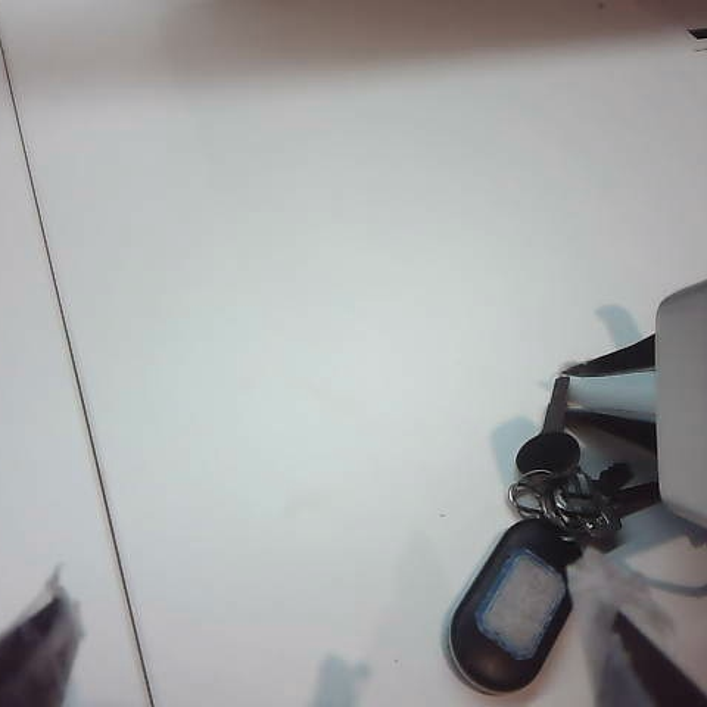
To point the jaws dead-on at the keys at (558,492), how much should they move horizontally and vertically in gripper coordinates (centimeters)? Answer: 7.9 cm to the right, 10.9 cm down.
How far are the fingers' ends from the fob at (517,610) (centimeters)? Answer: 16.5 cm.
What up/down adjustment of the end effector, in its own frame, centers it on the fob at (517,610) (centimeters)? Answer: 11.8 cm down.
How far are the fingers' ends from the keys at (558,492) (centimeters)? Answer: 20.5 cm.
